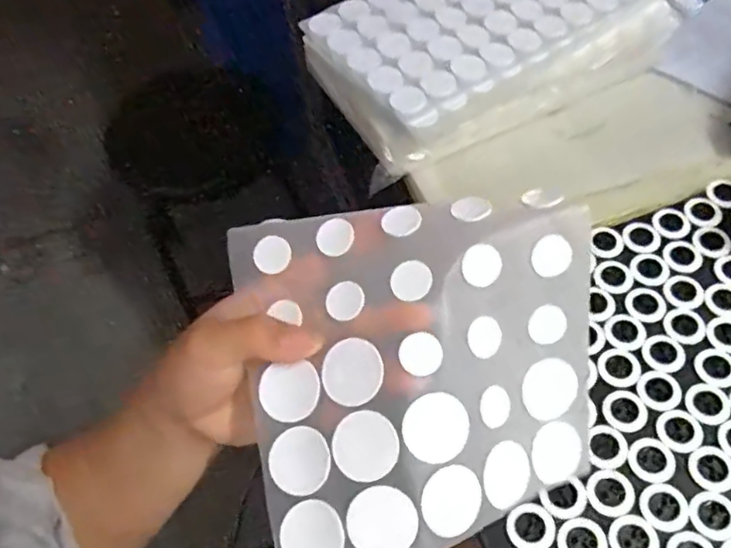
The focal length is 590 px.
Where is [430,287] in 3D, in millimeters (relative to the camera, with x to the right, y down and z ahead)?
(27, 6, 246)

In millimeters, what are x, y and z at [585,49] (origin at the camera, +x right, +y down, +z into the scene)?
(194, -195, 526)

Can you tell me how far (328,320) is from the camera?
0.257 meters

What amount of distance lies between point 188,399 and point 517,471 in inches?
5.93

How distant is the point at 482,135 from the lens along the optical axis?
51.9 centimetres

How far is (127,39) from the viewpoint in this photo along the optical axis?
615 millimetres

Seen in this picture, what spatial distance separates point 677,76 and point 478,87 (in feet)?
0.705

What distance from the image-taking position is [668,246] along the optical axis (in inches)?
17.35

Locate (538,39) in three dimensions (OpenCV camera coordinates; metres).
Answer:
(0.145, -0.193, 0.501)

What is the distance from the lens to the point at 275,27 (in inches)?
25.98

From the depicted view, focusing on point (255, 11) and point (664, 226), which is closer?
point (664, 226)

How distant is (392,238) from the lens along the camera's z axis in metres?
0.262

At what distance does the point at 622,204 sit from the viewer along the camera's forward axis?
47.7 centimetres

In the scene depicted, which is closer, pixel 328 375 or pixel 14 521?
pixel 328 375

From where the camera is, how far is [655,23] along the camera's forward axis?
54.3 cm

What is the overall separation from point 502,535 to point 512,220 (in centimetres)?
19.6

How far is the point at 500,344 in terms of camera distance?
0.830 ft

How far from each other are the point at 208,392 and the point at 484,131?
0.351 meters

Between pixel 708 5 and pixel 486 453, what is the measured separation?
1.943 feet

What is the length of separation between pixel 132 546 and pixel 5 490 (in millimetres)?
78

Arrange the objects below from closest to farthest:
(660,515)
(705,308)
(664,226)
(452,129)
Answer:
(660,515)
(705,308)
(664,226)
(452,129)

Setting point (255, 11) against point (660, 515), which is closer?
point (660, 515)

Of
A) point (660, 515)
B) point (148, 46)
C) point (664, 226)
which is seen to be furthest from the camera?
point (148, 46)
